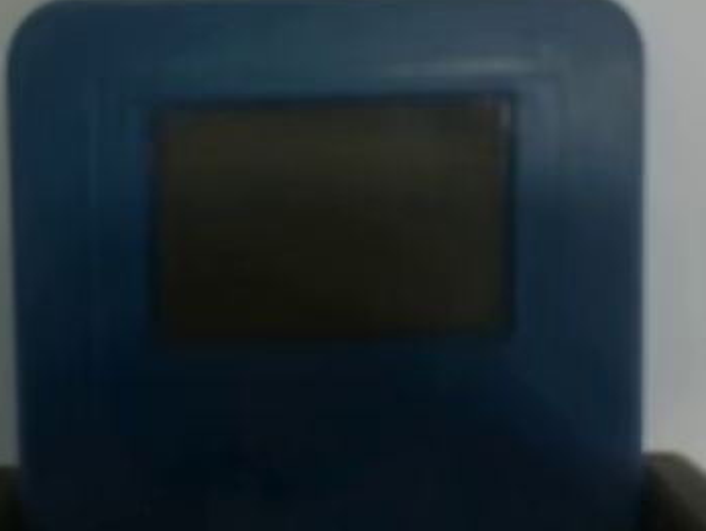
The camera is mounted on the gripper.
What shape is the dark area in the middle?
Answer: A rectangle
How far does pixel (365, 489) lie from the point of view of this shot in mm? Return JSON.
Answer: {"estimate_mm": 104}
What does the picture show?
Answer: A blurry close-up of a dark blue object with rounded corners and a dark rectangular panel or opening, against a pale grey background.
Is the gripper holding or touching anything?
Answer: It's unclear, as a blue object fills most of the view and only dark shapes show at the bottom corners.
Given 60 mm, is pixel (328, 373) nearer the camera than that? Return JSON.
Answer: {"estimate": false}
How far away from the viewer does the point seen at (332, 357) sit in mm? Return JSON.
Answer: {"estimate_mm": 103}
